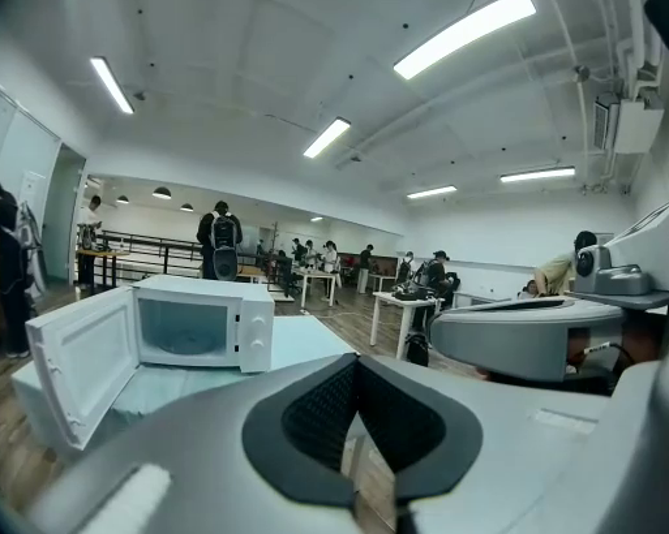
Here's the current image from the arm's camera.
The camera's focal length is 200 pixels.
### Where along the depth axis is the microwave @ (192, 321), counting from the camera in cm?
69 cm

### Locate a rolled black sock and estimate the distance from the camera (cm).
no rolled black sock in this image

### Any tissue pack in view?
no

